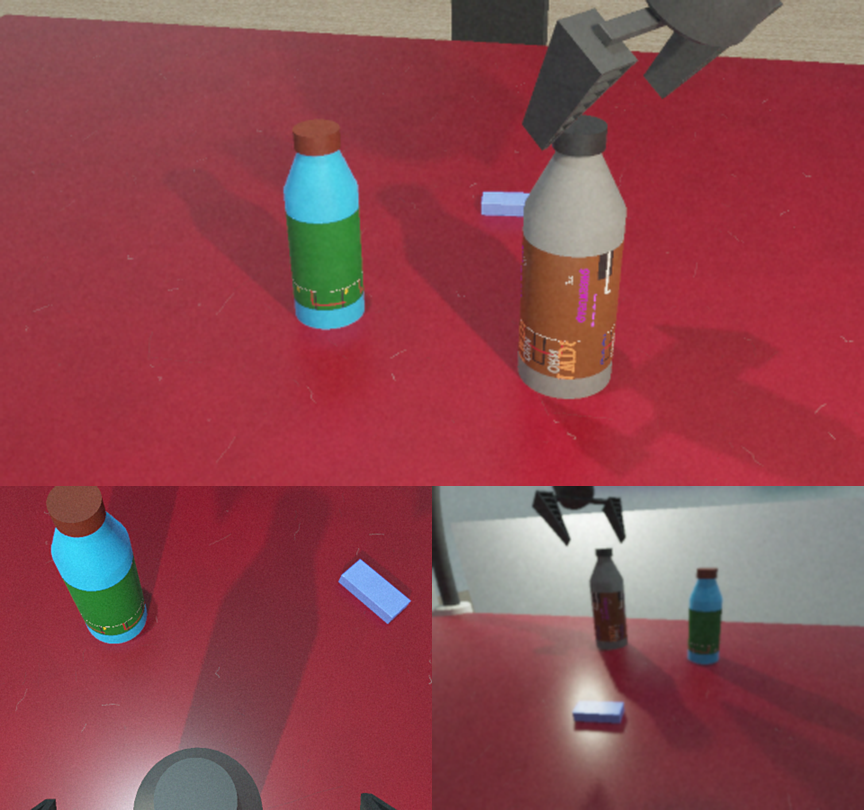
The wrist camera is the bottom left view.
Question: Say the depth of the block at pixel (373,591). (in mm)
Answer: Close to 393 mm.

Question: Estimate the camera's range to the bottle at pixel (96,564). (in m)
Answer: That's 0.290 m.

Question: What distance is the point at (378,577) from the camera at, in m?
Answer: Around 0.398 m.

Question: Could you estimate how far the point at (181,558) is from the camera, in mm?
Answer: Close to 416 mm.

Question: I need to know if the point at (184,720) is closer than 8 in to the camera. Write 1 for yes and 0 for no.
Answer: 0

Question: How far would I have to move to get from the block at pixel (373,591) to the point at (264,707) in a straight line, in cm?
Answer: Close to 12.7 cm.

